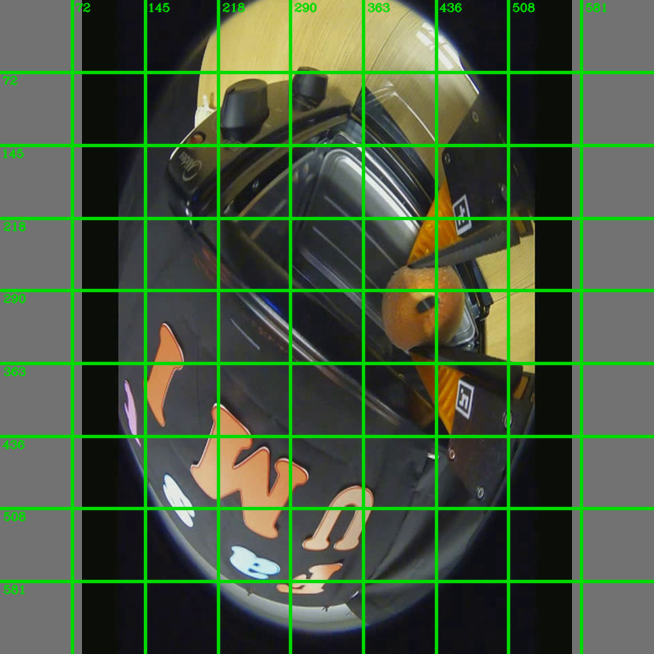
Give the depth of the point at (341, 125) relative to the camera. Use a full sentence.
Relative to the camera, the point at (341, 125) sits at a depth of 10.2 cm.
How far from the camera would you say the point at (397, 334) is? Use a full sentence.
The point at (397, 334) is at a depth of 14.0 cm.
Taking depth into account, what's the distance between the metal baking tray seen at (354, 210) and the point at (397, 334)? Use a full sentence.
Measured point to point, the metal baking tray seen at (354, 210) and the point at (397, 334) are 10.3 cm apart.
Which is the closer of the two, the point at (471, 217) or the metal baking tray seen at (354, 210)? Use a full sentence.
Of the point at (471, 217) and the metal baking tray seen at (354, 210), the one in front from the camera's view is the point at (471, 217).
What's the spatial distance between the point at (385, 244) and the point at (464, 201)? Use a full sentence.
The point at (464, 201) lies at a distance from the point at (385, 244) of about 11.6 cm.
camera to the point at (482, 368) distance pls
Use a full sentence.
The point at (482, 368) appears at a camera distance of 7.0 cm.
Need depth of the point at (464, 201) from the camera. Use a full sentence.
The point at (464, 201) lies at roughly 5.9 cm from the camera.
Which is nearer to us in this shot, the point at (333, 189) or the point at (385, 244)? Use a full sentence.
In the comparison between the point at (333, 189) and the point at (385, 244), the closer to the camera is the point at (333, 189).
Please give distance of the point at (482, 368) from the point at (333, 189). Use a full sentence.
The distance of the point at (482, 368) from the point at (333, 189) is about 16.2 cm.
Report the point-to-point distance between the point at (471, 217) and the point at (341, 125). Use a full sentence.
The distance separating the point at (471, 217) and the point at (341, 125) is roughly 11.6 cm.
